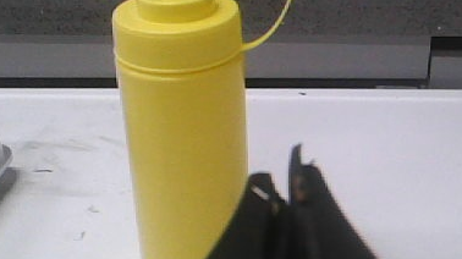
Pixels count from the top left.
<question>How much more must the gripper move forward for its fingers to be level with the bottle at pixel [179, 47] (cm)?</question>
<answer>About 15.2 cm</answer>
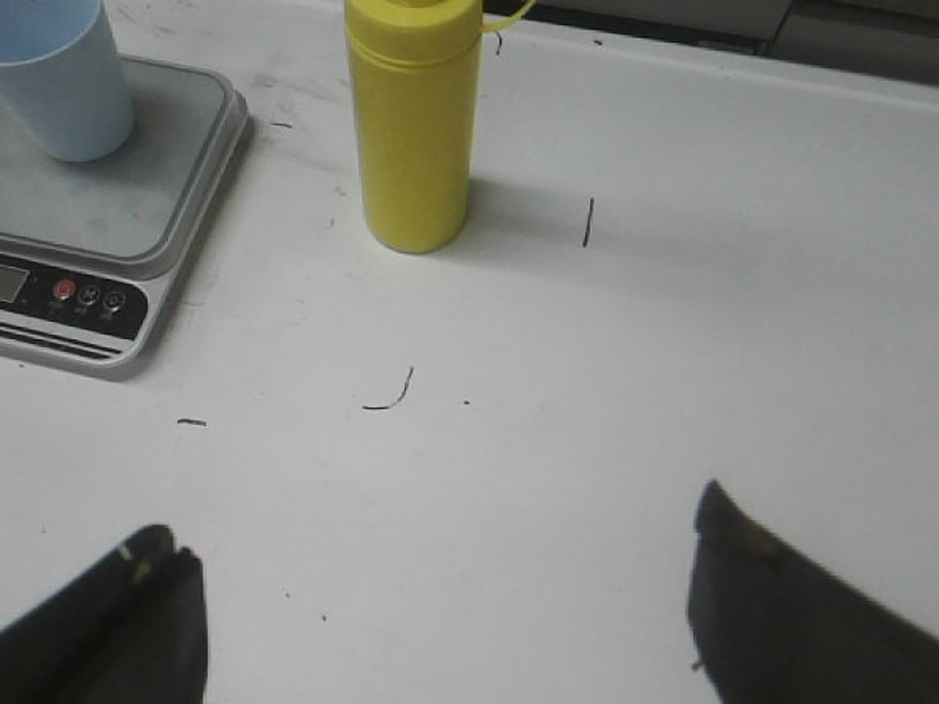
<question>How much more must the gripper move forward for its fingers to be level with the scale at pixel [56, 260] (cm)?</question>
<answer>About 32.9 cm</answer>
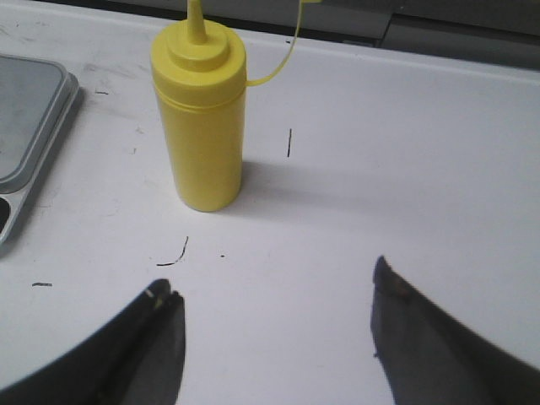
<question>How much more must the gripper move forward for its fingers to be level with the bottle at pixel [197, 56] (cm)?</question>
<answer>About 16.3 cm</answer>
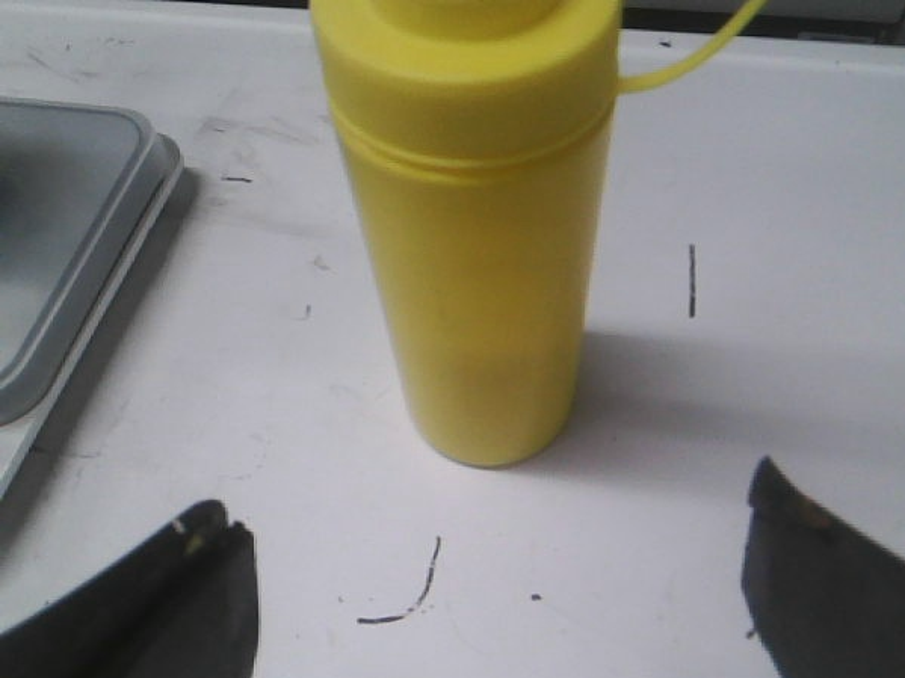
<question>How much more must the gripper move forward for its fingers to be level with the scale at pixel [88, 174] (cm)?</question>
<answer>About 20.2 cm</answer>
